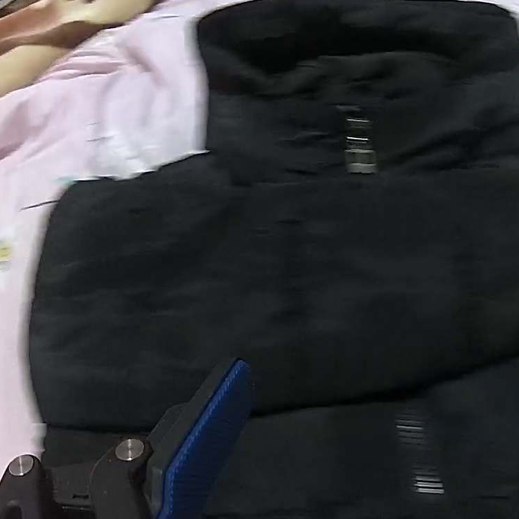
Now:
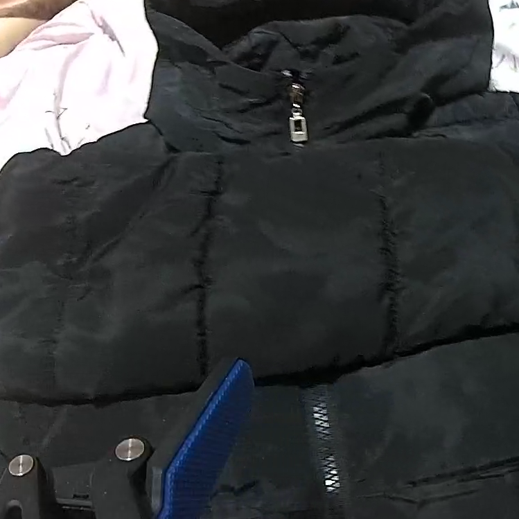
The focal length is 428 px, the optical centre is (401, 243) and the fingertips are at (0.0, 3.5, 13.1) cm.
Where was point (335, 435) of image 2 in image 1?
[427, 446]
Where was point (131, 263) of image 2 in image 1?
[216, 291]
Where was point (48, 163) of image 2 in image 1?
[115, 192]
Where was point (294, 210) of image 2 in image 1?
[380, 238]
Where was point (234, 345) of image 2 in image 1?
[331, 366]
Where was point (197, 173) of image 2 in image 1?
[278, 204]
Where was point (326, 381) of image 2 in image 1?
[415, 396]
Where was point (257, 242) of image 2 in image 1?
[349, 269]
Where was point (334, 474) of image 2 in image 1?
[423, 483]
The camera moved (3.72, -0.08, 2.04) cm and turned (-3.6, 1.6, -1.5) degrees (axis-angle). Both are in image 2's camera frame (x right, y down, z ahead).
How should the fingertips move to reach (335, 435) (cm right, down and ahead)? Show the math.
In image 1: (427, 446)
Lens distortion: too large to triangulate
Depth ≈ 18.1 cm
Right of the camera ≈ -3.0 cm
Down from the camera ≈ 8.8 cm
Offset = (right, down, depth) - fingertips = (-3.0, 8.8, 18.1) - (0.0, 3.5, 13.1) = (-3.0, 5.3, 5.0) cm
If I closed now, would that point be between the fingertips? no
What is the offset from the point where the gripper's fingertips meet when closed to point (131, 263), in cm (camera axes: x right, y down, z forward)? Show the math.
In image 1: (216, 291)
Lens distortion: too large to triangulate
Depth ≈ 19.4 cm
Right of the camera ≈ -14.3 cm
Down from the camera ≈ 1.1 cm
Offset = (right, down, depth) - fingertips = (-14.3, 1.1, 19.4) - (0.0, 3.5, 13.1) = (-14.3, -2.4, 6.3) cm
If I closed now, would that point be between the fingertips? no
